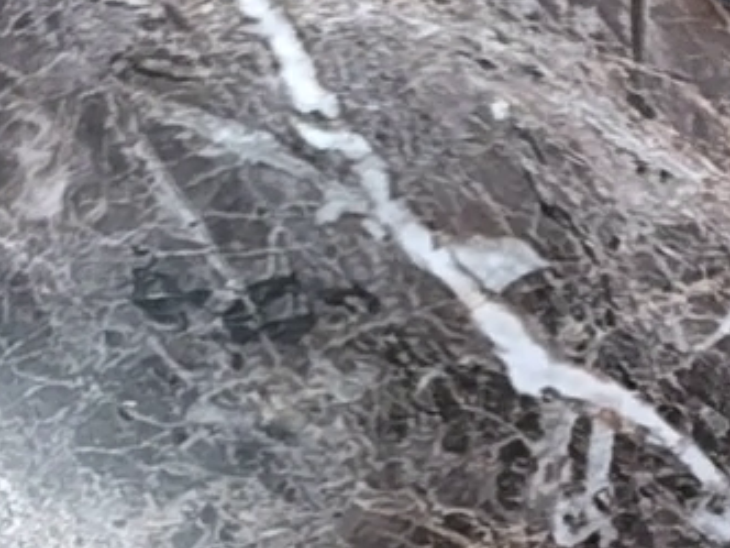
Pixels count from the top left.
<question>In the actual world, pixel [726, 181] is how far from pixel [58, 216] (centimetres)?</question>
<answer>about 11.1 centimetres</answer>
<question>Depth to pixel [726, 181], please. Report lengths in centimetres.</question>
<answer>about 11.4 centimetres</answer>
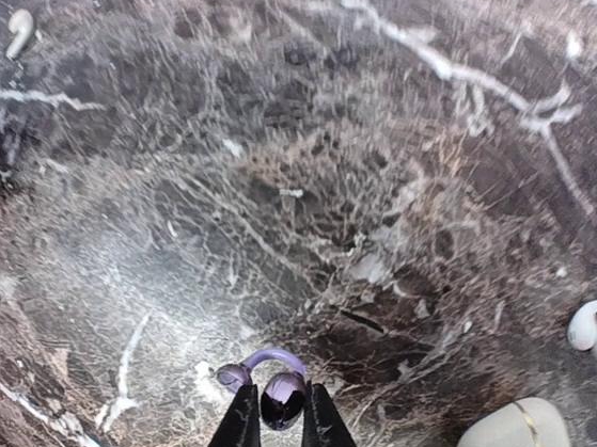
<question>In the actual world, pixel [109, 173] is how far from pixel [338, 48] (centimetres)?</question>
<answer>about 11.1 centimetres</answer>
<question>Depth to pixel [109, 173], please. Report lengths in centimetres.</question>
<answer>about 14.5 centimetres</answer>
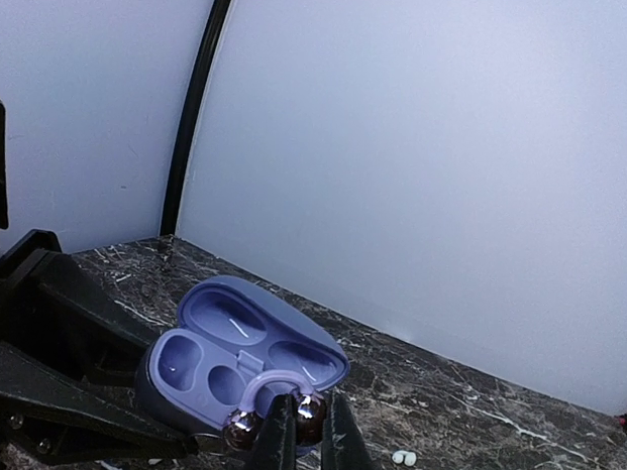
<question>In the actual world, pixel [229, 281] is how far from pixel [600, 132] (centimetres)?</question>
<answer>about 67.1 centimetres</answer>
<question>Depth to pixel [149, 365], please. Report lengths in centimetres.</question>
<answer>about 8.3 centimetres</answer>
